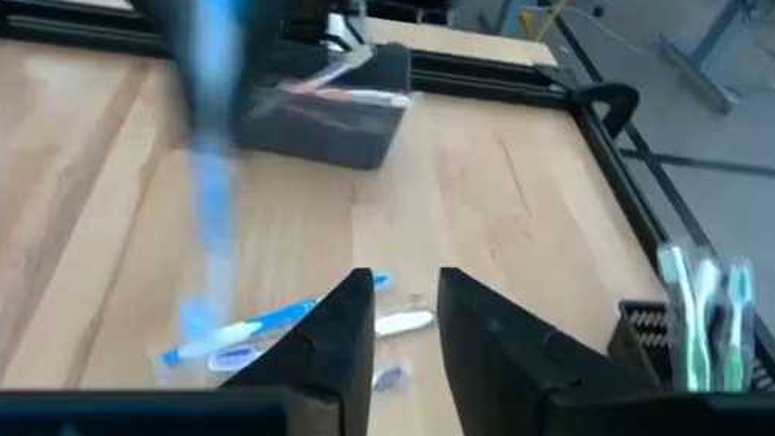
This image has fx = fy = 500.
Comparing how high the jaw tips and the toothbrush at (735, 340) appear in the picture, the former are higher.
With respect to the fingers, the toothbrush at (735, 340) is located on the right.
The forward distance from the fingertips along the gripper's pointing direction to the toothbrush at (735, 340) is 221 mm.
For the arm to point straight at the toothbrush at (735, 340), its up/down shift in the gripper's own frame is 176 mm down.
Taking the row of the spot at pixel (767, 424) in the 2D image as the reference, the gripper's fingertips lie above it.
